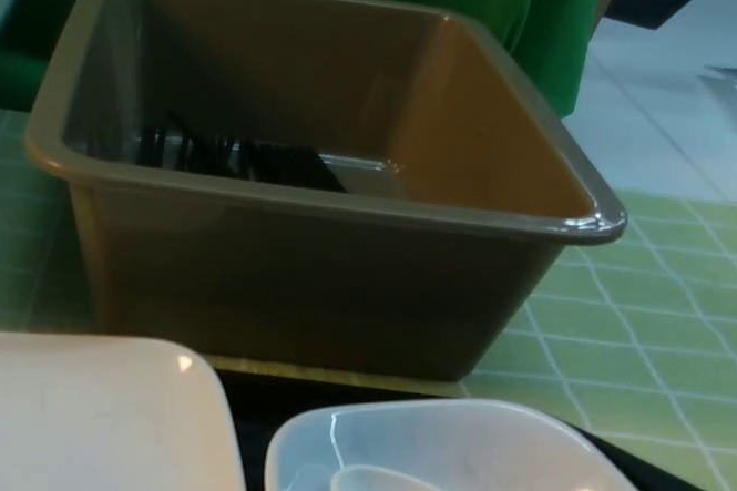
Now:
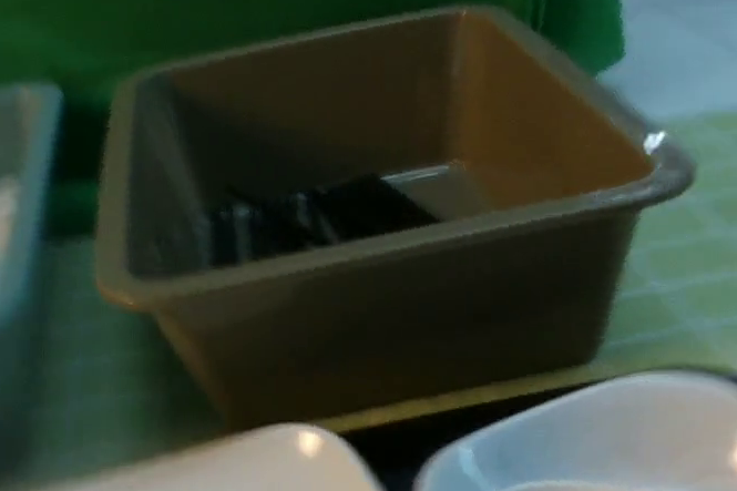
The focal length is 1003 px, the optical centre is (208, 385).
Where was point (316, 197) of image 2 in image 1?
[250, 150]
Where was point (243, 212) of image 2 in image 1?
[176, 139]
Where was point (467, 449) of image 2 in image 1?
[335, 417]
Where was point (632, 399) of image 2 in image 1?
[490, 422]
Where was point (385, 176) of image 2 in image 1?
[321, 154]
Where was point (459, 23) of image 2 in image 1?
[439, 26]
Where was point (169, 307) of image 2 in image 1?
[90, 186]
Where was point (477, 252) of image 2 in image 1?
[398, 235]
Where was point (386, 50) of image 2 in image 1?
[363, 27]
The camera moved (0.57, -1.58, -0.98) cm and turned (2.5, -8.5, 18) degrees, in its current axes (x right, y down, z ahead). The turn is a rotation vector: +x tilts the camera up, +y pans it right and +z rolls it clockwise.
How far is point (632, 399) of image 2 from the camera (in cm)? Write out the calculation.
In image 1: (490, 422)
Lens distortion: small
Without the rotation = (490, 422) rotated by (-2.5, 8.5, -18) degrees = (661, 350)
Disparity in y = 350 − 399 = -49 px
Pixels from centre = 350 − 385 = -35 px
Depth = (focal length × move down − pixels from centre × move ahead) ÷ disparity = (1003 × (-1.58) − (-35) × (-0.98)) ÷ (-49) = (-1584.74 − 34.3) ÷ (-49) = -1619.04 ÷ (-49) = 33.0 cm
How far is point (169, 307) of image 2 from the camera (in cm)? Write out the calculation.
In image 1: (90, 186)
Lens distortion: small
Without the rotation = (90, 186) rotated by (-2.5, 8.5, -18) degrees = (189, 255)
Disparity in y = 255 − 307 = -52 px
Pixels from centre = 255 − 385 = -130 px
Depth = (focal length × move down − pixels from centre × move ahead) ÷ disparity = (1003 × (-1.58) − (-130) × (-0.98)) ÷ (-52) = (-1584.74 − 127.4) ÷ (-52) = -1712.14 ÷ (-52) = 32.9 cm
